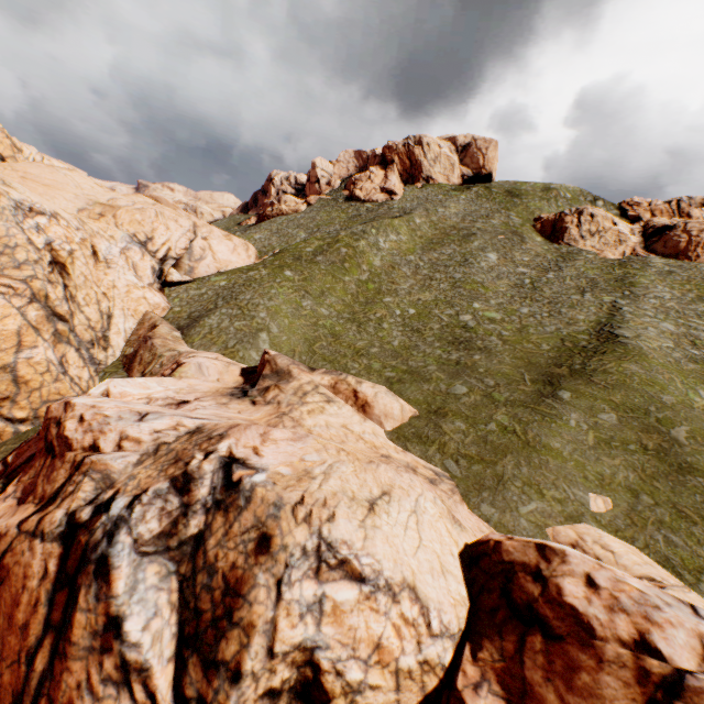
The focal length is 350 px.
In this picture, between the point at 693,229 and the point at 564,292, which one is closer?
the point at 564,292

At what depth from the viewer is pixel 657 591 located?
870 centimetres

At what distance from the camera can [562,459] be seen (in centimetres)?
1839

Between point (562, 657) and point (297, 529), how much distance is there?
6780 millimetres

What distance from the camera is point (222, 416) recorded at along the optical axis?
17172 millimetres

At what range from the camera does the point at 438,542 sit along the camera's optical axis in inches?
435

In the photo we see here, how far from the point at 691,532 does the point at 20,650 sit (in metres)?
23.5

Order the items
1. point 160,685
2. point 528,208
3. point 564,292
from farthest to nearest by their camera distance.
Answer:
point 528,208
point 564,292
point 160,685

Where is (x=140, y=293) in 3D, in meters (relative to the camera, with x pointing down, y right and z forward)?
(-5.36, -19.27, 32.03)

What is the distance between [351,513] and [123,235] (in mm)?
36257

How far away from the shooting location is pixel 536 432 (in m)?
20.1

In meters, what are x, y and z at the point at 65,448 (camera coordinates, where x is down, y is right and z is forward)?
(3.60, -10.71, 13.16)

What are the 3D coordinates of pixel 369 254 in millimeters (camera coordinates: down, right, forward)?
(-12903, 2260, 46656)

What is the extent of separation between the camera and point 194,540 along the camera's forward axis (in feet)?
33.3

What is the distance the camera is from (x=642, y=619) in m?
8.06

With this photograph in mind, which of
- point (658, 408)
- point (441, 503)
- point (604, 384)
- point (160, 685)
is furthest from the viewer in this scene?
point (604, 384)

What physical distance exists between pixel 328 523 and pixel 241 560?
7.93 feet

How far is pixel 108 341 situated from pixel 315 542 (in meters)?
27.7

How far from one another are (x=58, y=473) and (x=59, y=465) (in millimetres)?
297

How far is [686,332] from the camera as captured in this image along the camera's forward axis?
29453mm

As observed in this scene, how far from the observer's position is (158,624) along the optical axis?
902 cm

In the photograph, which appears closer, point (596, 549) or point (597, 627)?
point (597, 627)

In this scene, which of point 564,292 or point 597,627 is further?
point 564,292
